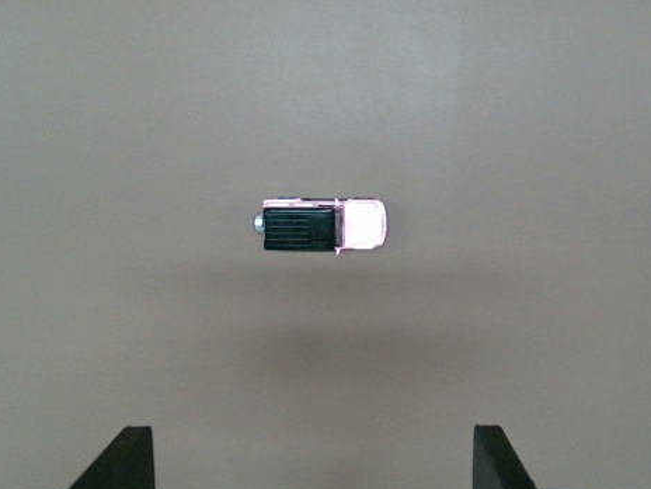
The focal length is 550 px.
Q1. So how much further back is the spot at pixel (434, 418) than the spot at pixel (563, 30), then?
A1. Close to 0.082 meters.

Q2. What's the camera depth reading for the spot at pixel (441, 45)?
A2. The camera is 0.539 meters from the spot at pixel (441, 45).

Q3. Taking 1 meter as the threshold, is the spot at pixel (4, 364) beyond it from the camera?
A3. Nope.

Q4. From this vantage point, how far off is the spot at pixel (633, 222)?
A4. Estimated at 0.555 meters.

Q5. How far is the spot at pixel (441, 45) away from the spot at pixel (490, 319)?
A5. Estimated: 0.293 meters.

Q6. Quick one: depth of the spot at pixel (320, 114)?
A6. It's 0.561 meters away.

Q7. Please compute the straight-line distance between the spot at pixel (633, 222) and the spot at pixel (434, 418).
A7. I get 0.301 meters.

Q8. What's the distance between the spot at pixel (320, 114) and the spot at pixel (563, 30)?
A8. About 0.258 meters.

